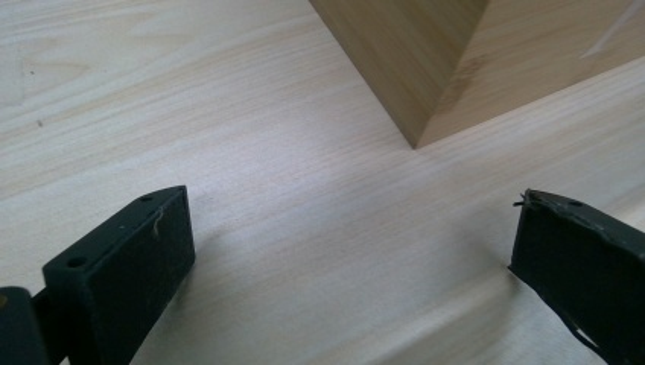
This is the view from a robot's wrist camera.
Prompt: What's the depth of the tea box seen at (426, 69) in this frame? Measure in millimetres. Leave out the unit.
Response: 91

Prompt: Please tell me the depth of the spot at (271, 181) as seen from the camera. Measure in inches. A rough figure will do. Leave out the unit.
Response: 4

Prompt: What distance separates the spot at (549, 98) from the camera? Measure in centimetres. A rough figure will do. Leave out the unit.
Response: 13

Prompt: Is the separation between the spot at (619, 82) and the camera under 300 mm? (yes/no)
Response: yes

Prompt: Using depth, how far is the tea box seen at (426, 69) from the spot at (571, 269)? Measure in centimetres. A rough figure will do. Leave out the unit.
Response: 6

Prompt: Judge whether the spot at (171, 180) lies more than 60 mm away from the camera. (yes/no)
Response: yes

